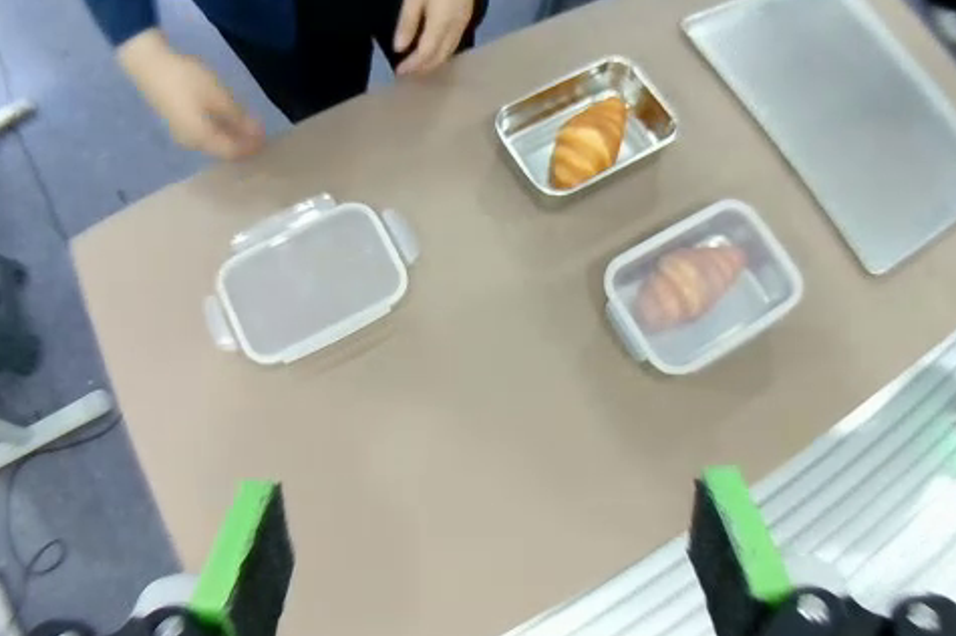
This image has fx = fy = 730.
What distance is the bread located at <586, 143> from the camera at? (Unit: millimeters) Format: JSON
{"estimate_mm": 766}
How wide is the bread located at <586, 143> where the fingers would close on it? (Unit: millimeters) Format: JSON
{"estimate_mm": 65}
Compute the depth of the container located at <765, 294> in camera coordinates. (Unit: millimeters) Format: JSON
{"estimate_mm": 753}
